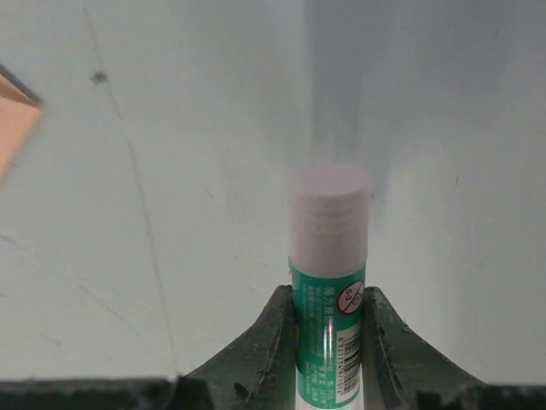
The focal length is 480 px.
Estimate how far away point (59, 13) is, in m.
0.163
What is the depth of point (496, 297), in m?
0.181
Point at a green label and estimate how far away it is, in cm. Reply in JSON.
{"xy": [327, 298], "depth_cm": 11.5}
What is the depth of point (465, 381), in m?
0.082
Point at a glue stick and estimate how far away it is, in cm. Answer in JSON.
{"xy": [330, 187], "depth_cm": 10.5}
